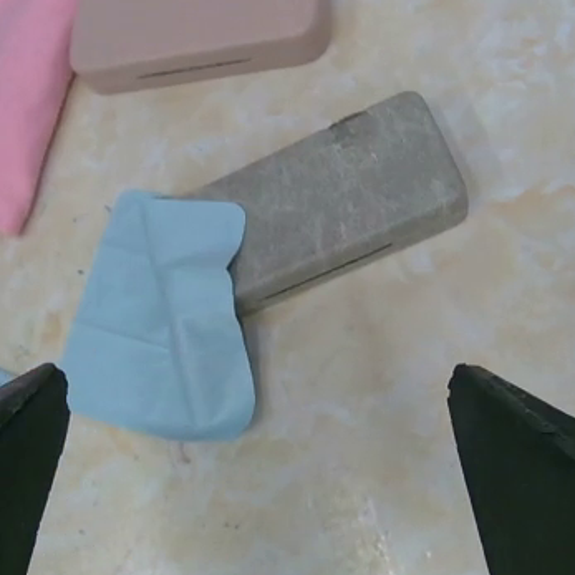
How long is the grey case at x=368, y=186? Answer in a sentence. Physically, the grey case at x=368, y=186 is about 108 millimeters in length.
The grey case at x=368, y=186 — how wide is it in reality? Answer in a sentence. In reality, the grey case at x=368, y=186 is 70 millimeters wide.
What is the distance between the pink case at x=242, y=9 and the blue cloth at x=154, y=363, measured point to point? Answer in a sentence. From the pink case at x=242, y=9 to the blue cloth at x=154, y=363 it is 208 millimeters.
